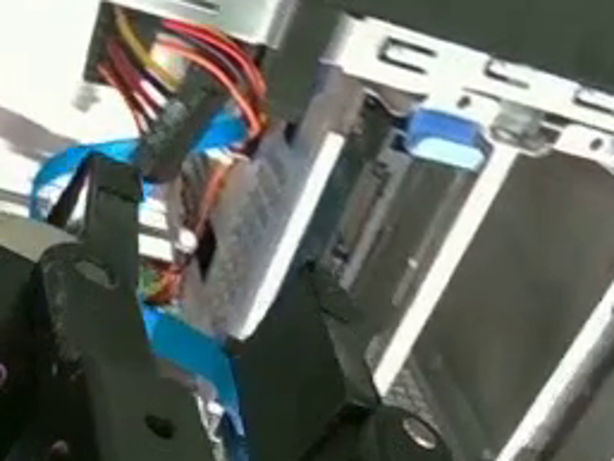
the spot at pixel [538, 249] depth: 13 in
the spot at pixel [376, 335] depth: 10 in
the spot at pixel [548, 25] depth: 8 in
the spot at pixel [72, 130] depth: 15 in
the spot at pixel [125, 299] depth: 5 in
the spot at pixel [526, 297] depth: 13 in
